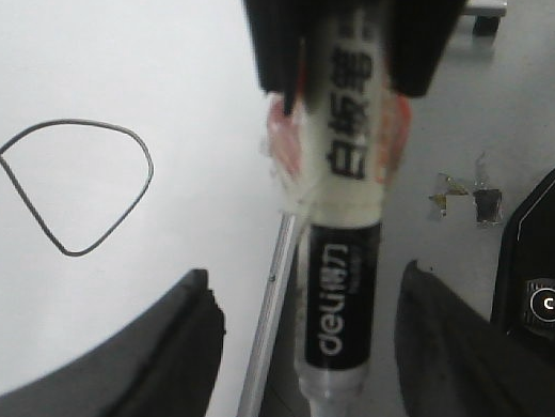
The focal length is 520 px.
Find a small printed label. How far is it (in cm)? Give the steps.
Position in the image: (343, 253)
Endpoints: (308, 294), (373, 296)
Size in pixels = √((373 - 308)² + (296 - 294)²) = 65 px
Physical size ≈ 1.2 cm
Distance = focal length × physical size / size in pixels = 520 × 1.2 / 65 = 9.6 cm
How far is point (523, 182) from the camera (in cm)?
112.8
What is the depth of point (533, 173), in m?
1.130
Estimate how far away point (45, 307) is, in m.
0.282
